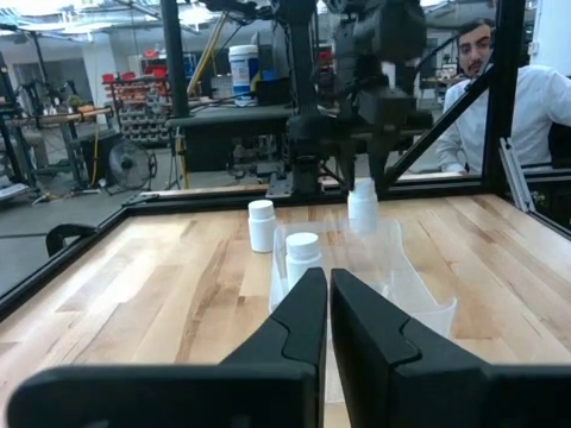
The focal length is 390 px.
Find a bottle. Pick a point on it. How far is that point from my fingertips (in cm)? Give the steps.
Where the fingertips would meet: pixel (328, 285), depth ≈ 11.0 cm
Bottle: pixel (261, 207), depth ≈ 56.5 cm
Forward = object depth - fingertip depth = 56.5 - 11.0 = 45.5 cm
Right of the fingertips ≈ -5.6 cm
Down from the fingertips ≈ -3.4 cm
Straight-line distance = sqrt(forward^2 + right^2 + down^2) = sqrt(45.5^2 + (-5.6)^2 + (-3.4)^2) = 46.0 cm
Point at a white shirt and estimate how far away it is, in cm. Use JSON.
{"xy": [554, 100], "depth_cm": 92.0}
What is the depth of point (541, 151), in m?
0.989
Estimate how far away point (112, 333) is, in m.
0.415
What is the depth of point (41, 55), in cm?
372.7
